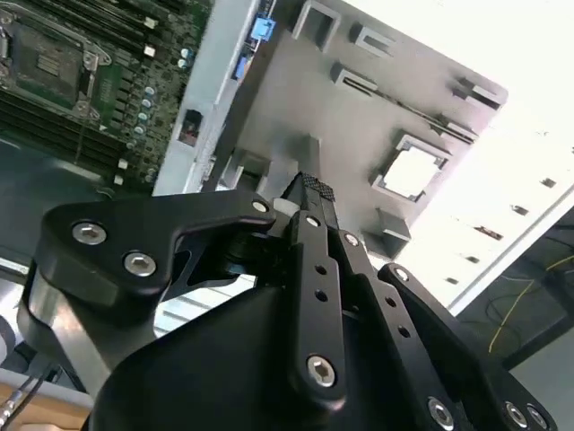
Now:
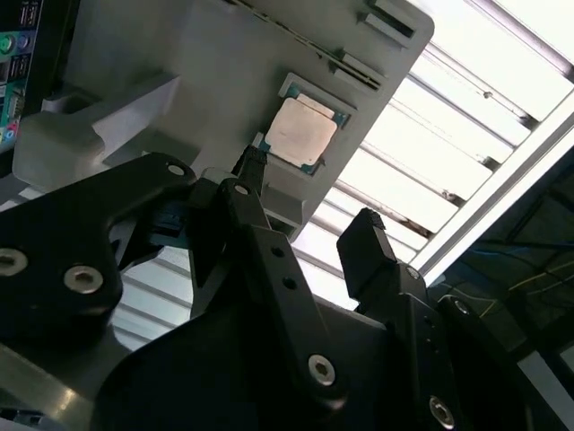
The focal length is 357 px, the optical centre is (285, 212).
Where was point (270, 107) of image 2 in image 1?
[389, 157]
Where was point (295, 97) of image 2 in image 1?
[408, 149]
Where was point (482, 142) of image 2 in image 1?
[542, 168]
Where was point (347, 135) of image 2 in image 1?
[443, 172]
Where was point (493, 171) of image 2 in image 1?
[550, 187]
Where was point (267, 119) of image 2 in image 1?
[386, 166]
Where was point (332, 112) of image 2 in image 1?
[434, 158]
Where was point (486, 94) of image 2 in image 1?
[545, 133]
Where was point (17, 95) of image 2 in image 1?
[212, 161]
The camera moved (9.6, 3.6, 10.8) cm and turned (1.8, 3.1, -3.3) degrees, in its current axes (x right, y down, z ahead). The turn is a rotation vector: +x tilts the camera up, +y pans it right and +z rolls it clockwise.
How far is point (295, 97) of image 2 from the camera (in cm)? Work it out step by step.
In image 1: (408, 149)
Lens distortion: small
Corrected for the turn = (408, 149) rotated by (-1.8, -3.1, 3.3) degrees = (389, 168)
Parallax in x = 389 − 295 = 94 px
Pixels from centre = 389 − 285 = 104 px
Depth = (focal length × move right − pixels from centre × move ahead) ÷ parallax = (357 × 9.6 − 104 × 10.8) ÷ 94 = (3427.2 − 1123.2) ÷ 94 = 2304 ÷ 94 = 24.5 cm
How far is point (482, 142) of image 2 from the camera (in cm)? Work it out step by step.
In image 1: (542, 168)
Lens distortion: small
Corrected for the turn = (542, 168) rotated by (-1.8, -3.1, 3.3) degrees = (515, 194)
Parallax in y = 194 − 142 = 52 px
Pixels from centre = 194 − 212 = -18 px
Depth = (focal length × move down − pixels from centre × move ahead) ÷ parallax = (357 × 3.6 − (-18) × 10.8) ÷ 52 = (1285.2 − (-194.4)) ÷ 52 = 1479.6 ÷ 52 = 28.5 cm
